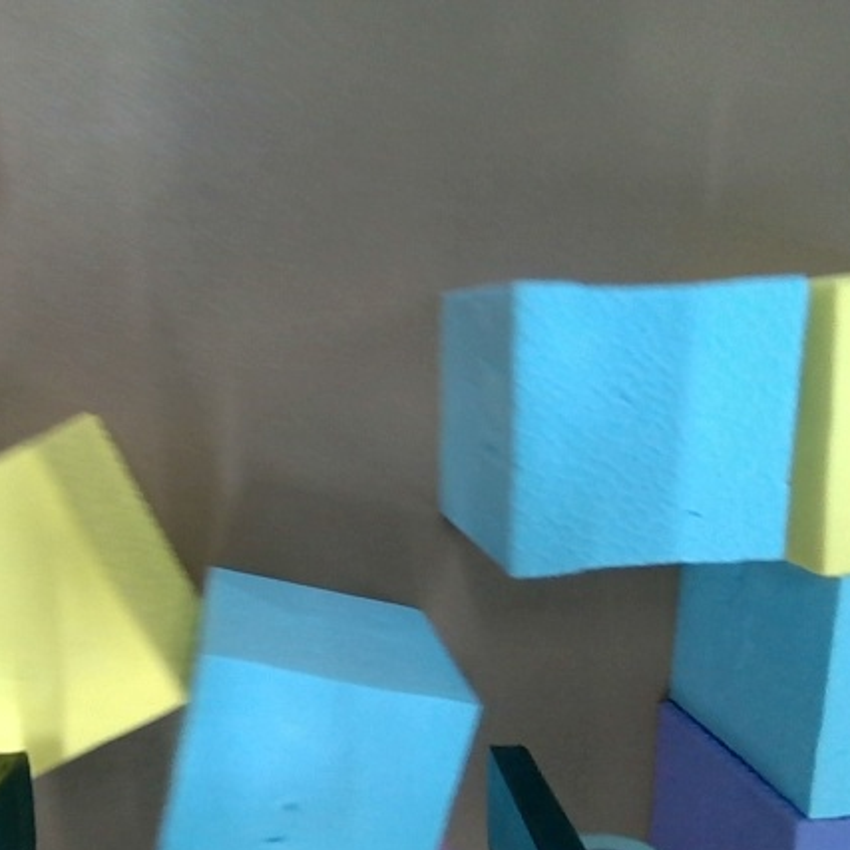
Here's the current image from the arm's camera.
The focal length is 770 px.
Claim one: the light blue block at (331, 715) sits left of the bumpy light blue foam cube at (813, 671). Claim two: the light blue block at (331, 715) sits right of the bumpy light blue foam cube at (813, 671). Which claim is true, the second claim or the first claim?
the first claim
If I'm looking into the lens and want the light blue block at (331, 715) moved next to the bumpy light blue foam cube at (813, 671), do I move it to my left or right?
left
